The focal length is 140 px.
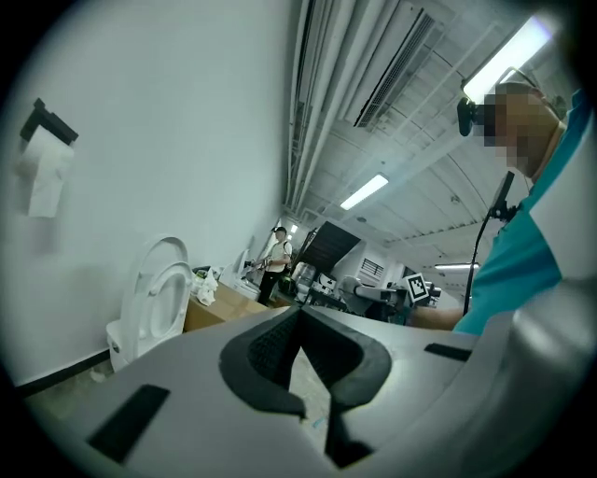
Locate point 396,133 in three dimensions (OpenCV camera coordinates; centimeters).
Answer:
(95.8, -102.4, 101.3)

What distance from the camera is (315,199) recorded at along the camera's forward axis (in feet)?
11.209

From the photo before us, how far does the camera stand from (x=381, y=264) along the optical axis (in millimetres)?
4304

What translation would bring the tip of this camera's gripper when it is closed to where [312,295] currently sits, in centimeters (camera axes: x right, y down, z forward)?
(30.6, 126.9, 299.2)

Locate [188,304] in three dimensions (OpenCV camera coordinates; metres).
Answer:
(-0.623, 0.380, 0.639)

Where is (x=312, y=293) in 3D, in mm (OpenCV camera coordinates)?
(326, 1243, 3021)

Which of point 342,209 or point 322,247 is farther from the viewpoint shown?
point 322,247

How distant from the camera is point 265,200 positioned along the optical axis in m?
2.291

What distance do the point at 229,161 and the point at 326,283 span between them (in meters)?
3.968

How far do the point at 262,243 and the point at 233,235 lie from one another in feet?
6.691

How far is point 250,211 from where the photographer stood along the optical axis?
188.9 centimetres

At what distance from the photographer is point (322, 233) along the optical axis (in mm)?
4196

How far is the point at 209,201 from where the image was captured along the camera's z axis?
955 millimetres

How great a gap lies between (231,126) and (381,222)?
3240mm

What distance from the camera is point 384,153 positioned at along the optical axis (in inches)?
58.69

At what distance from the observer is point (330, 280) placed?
4.142m

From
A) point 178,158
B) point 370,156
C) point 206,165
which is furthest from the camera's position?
point 370,156

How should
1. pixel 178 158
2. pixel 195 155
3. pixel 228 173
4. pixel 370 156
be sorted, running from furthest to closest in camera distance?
pixel 370 156 > pixel 228 173 > pixel 195 155 > pixel 178 158

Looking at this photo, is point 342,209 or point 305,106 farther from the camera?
point 342,209

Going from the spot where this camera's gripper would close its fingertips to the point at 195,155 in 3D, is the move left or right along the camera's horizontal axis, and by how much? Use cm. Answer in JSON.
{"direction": "left", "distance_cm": 57.9}

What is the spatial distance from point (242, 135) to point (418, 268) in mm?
5217

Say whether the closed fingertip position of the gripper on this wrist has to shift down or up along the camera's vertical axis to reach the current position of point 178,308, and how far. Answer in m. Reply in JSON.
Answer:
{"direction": "down", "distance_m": 0.295}

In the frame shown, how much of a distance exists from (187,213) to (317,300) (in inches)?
119.50

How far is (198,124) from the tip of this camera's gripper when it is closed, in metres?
0.905

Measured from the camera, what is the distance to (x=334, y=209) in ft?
11.252

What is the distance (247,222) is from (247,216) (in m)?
0.151

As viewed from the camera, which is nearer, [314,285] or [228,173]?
[228,173]
